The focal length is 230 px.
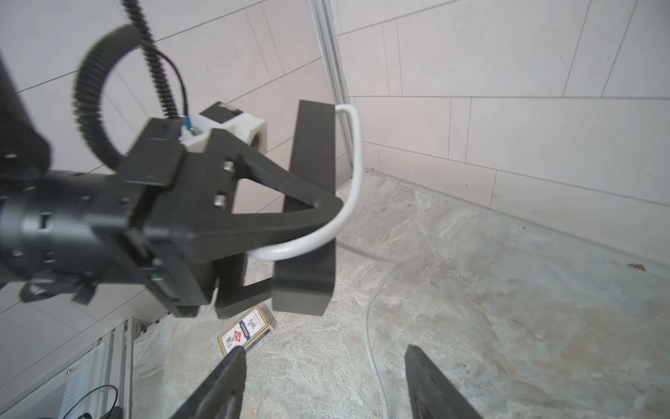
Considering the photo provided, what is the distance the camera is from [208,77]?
48.5 centimetres

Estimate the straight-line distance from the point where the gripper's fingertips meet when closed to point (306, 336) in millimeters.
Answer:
339

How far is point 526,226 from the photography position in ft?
1.372

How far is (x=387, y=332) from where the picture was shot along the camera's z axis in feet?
1.203

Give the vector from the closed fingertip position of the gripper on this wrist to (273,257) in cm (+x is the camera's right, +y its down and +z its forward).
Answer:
(-2.7, -3.4, 2.0)

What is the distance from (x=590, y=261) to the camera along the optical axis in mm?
346

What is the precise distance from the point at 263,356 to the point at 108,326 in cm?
43.0

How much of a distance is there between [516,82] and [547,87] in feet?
0.125

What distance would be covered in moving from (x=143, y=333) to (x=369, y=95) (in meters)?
0.758

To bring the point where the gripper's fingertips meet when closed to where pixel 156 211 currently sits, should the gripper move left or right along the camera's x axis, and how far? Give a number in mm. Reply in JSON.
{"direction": "left", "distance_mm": 70}

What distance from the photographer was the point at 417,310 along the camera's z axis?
377mm

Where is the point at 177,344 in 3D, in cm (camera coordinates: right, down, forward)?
(-30.0, 23.5, 47.6)

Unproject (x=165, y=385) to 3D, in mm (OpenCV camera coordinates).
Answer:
(-289, 277, 421)

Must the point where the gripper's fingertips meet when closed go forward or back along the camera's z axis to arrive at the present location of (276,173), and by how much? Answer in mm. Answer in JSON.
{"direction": "forward", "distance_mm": 36}

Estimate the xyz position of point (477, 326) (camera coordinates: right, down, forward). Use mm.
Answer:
(216, 142, 333)

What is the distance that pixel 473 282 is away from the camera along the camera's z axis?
0.379 m

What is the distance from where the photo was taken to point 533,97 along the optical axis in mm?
341

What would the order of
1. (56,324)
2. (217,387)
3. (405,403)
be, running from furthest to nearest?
1. (56,324)
2. (405,403)
3. (217,387)

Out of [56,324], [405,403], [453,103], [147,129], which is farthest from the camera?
[56,324]

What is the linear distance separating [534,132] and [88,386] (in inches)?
35.91

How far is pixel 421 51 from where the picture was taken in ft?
1.412

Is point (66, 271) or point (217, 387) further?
point (66, 271)

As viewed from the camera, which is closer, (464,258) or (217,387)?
(217,387)

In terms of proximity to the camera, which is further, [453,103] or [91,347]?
[91,347]

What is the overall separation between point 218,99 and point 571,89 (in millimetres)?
596

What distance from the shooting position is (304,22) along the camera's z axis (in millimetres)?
544

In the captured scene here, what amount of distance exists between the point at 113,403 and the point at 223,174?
559 millimetres
